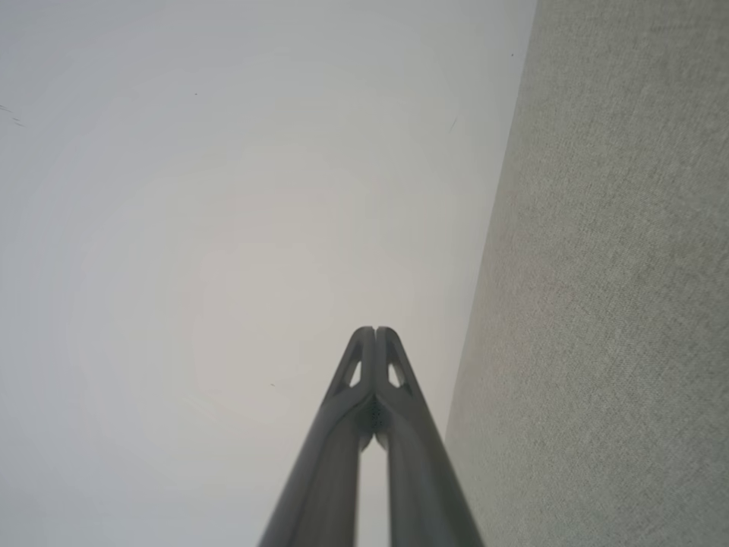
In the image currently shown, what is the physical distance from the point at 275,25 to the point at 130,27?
0.167 meters

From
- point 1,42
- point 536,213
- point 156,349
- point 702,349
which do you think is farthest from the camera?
point 156,349

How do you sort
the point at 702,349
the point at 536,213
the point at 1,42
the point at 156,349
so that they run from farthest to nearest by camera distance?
the point at 156,349, the point at 1,42, the point at 536,213, the point at 702,349

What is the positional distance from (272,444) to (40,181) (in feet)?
1.819

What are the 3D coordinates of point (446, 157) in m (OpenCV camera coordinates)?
(0.113, -0.158, 0.512)

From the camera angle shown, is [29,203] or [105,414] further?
[105,414]

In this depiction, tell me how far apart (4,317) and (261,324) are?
39.0 cm

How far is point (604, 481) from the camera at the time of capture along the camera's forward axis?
0.186 m

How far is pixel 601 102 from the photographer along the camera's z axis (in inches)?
7.54

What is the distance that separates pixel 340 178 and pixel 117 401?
537 mm

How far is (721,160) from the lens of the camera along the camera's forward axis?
124 millimetres

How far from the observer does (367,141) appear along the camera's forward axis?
0.499 metres

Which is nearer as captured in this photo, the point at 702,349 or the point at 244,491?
the point at 702,349

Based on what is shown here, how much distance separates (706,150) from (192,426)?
0.762 m

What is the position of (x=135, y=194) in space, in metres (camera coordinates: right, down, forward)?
(-0.308, -0.106, 0.507)

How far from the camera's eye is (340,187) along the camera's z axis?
0.518 metres

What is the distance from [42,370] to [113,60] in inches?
19.65

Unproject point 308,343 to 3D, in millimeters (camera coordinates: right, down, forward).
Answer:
(-91, 116, 620)

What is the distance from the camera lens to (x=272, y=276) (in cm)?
56.7

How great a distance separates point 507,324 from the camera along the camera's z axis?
314mm

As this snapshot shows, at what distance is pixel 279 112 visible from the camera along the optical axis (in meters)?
0.479

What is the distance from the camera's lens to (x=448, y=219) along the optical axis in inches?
21.32

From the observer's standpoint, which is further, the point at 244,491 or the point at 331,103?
the point at 244,491
